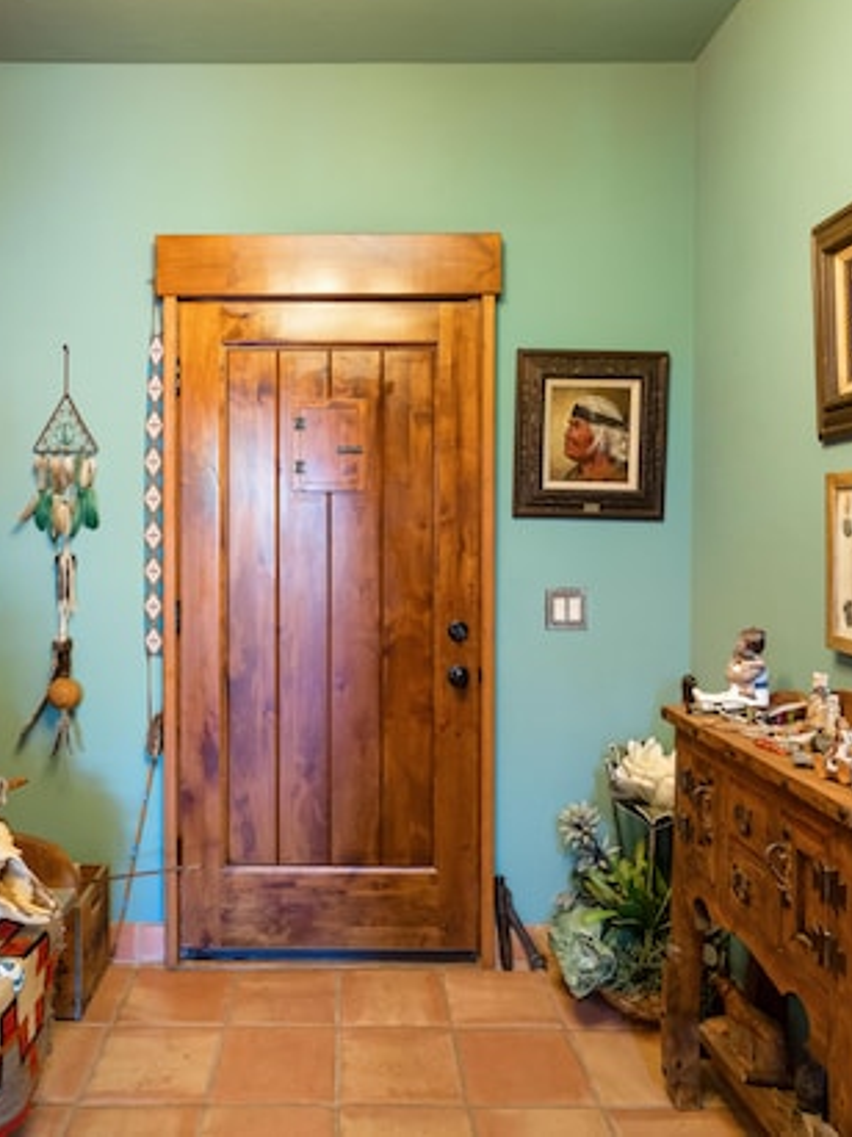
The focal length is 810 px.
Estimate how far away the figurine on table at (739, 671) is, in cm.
185.2
